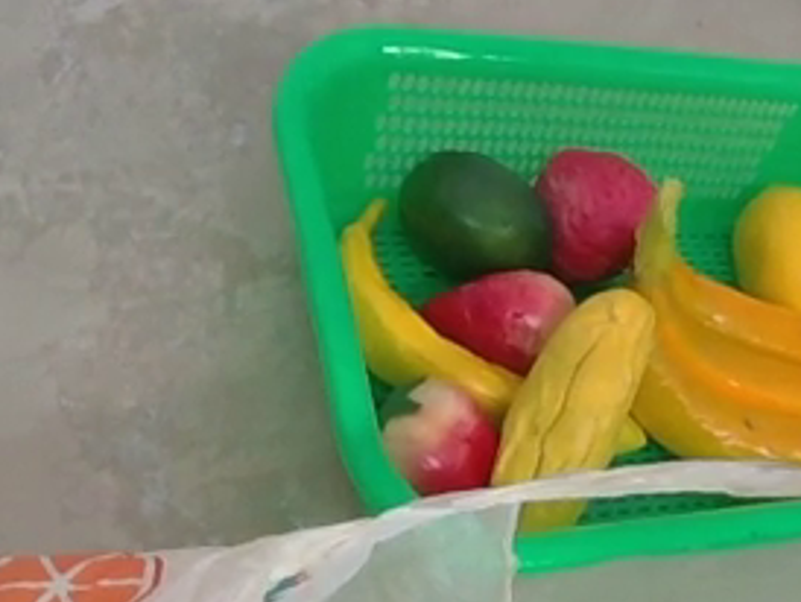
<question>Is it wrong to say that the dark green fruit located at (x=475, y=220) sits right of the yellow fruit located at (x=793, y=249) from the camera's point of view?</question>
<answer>yes</answer>
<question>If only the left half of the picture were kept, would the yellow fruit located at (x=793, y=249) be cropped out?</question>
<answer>yes</answer>
